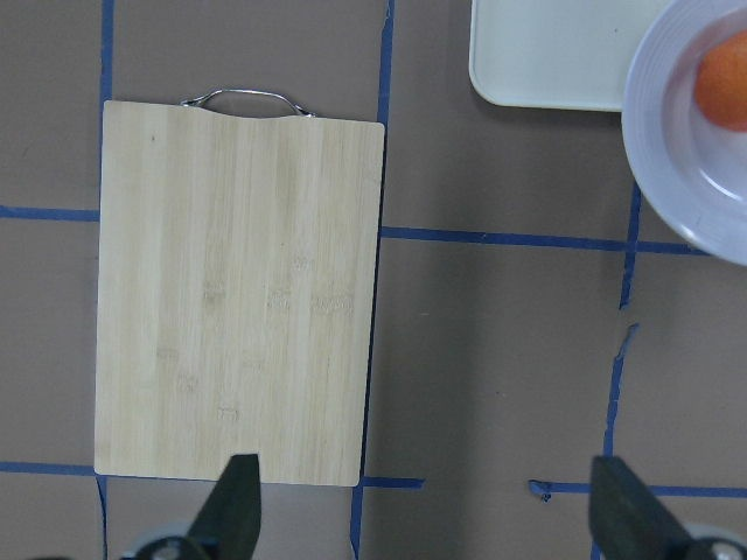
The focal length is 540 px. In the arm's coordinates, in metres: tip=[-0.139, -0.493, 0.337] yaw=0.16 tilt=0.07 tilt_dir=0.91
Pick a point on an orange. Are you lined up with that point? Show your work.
Orange: at (721, 70)
Where the gripper would land: (374, 320)
Error right in the picture ≈ 0.273 m
Error up in the picture ≈ 0.200 m
Picture right, in the arm's axes = (cos(yaw), sin(yaw)) = (cos(0.16), sin(0.16)) = (0.987, 0.159)
Picture up, in the arm's axes = (-sin(yaw), cos(yaw)) = (-0.159, 0.987)
Move = error right × picture right + error up × picture up = 0.273 × (0.987, 0.159) + 0.200 × (-0.159, 0.987) = (0.238, 0.241) m
New position = tip + move = (-0.139, -0.493) + (0.238, 0.241) = (0.099, -0.252) m
Distance to move = √(0.238² + 0.241²) = 0.339 m
Lined up (within 0.02 m)? 0.339 ≥ 0.02, so no
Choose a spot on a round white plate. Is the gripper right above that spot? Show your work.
Round white plate: at (689, 163)
Where the gripper would land: (374, 320)
Error right in the picture ≈ 0.261 m
Error up in the picture ≈ 0.131 m
Picture right, in the arm's axes = (cos(yaw), sin(yaw)) = (cos(0.16), sin(0.16)) = (0.987, 0.159)
Picture up, in the arm's axes = (-sin(yaw), cos(yaw)) = (-0.159, 0.987)
Move = error right × picture right + error up × picture up = 0.261 × (0.987, 0.159) + 0.131 × (-0.159, 0.987) = (0.237, 0.171) m
New position = tip + move = (-0.139, -0.493) + (0.237, 0.171) = (0.098, -0.322) m
Distance to move = √(0.237² + 0.171²) = 0.292 m
Lined up (within 0.02 m)? 0.292 ≥ 0.02, so no
